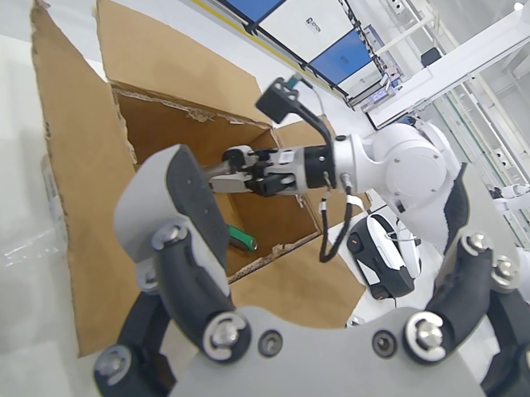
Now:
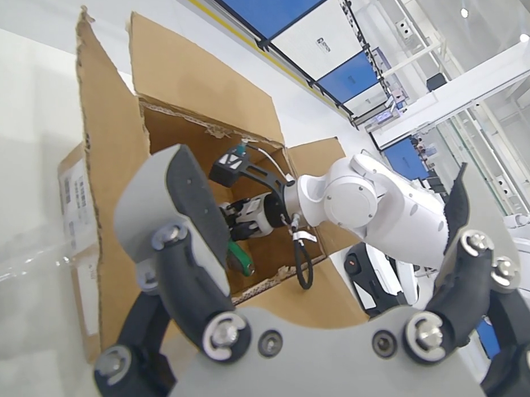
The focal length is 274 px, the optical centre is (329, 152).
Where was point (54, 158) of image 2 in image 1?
[35, 154]
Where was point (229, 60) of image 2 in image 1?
[217, 47]
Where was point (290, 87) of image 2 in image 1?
[281, 71]
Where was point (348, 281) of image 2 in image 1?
[351, 260]
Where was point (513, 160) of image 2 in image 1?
[511, 132]
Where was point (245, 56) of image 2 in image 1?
[232, 41]
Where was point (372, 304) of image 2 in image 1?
[376, 279]
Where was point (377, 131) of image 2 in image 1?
[373, 110]
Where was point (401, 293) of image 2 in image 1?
[403, 267]
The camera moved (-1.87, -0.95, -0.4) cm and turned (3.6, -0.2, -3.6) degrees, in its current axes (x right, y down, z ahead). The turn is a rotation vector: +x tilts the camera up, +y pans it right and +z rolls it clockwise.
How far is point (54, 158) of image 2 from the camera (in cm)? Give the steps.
In image 1: (35, 154)
Lens distortion: too large to triangulate
Depth by eye ≈ 32.2 cm
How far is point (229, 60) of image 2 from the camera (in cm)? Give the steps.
In image 1: (217, 47)
Lens distortion: small
Corrected for the turn = (217, 47) rotated by (-3.6, 0.2, 3.6) degrees = (227, 60)
Parallax in x = 227 − 229 = -2 px, too small to triangulate
Depth by eye ≈ 231.9 cm
